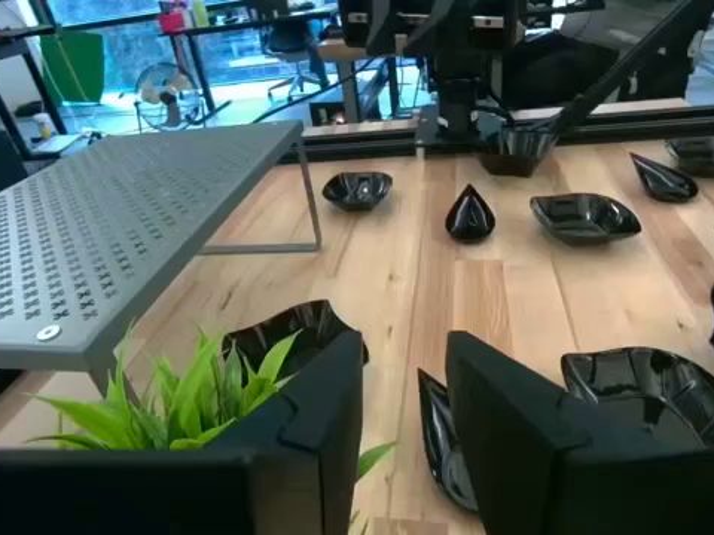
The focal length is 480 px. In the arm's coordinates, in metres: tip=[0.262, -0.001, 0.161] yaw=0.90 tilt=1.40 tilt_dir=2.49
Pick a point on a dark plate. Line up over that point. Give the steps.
Dark plate: pixel (646, 385)
Spot straight below the gripper: below the picture
Error right in the picture ≈ 0.132 m
Error up in the picture ≈ 0.122 m
Picture right, in the arm's axes = (cos(yaw), sin(yaw)) = (cos(0.90), sin(0.90)) = (0.622, 0.783)
Picture up, in the arm's axes = (-sin(yaw), cos(yaw)) = (-0.783, 0.622)
Move = error right × picture right + error up × picture up = 0.132 × (0.622, 0.783) + 0.122 × (-0.783, 0.622) = (-0.013, 0.179) m
Target = tip + move = (0.262, -0.001) + (-0.013, 0.179) = (0.249, 0.178) m
Distance to move = √((-0.013)² + 0.179²) = 0.179 m
Lined up before moving (within 0.02 m)? 0.179 ≥ 0.02, so no
